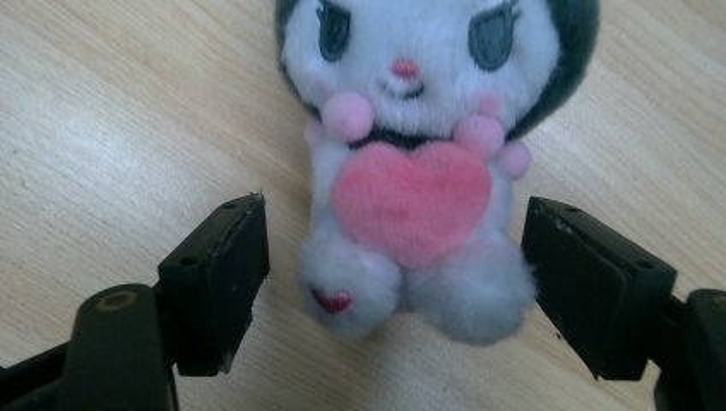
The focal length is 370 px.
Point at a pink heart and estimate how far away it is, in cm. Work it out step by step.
Position in the image: (411, 184)
Opposite edges: (350, 161), (474, 226)
Apparent size = √((474 − 350)² + (226 − 161)²) = 140 px
Actual size ≈ 2.7 cm
Distance from the camera = focal length × actual size ÷ apparent size = 370 × 2.7 ÷ 140 = 7.1 cm
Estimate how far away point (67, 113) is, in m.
0.108
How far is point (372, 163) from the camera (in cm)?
7.1
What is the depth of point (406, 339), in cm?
12.6
